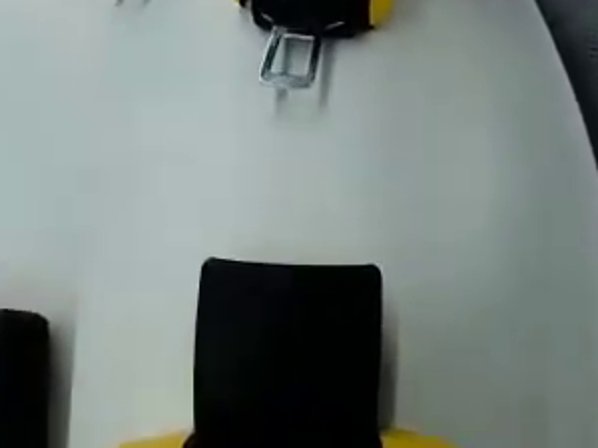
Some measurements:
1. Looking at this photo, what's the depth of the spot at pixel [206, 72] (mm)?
About 172 millimetres.
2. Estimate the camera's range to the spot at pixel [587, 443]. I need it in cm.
That's 11.5 centimetres.
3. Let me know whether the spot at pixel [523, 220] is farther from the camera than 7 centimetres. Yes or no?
Yes.
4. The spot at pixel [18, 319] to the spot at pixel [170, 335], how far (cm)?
5.3 centimetres
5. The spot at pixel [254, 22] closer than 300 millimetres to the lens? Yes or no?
Yes.
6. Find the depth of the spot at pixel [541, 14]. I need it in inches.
It's 7.5 inches away.
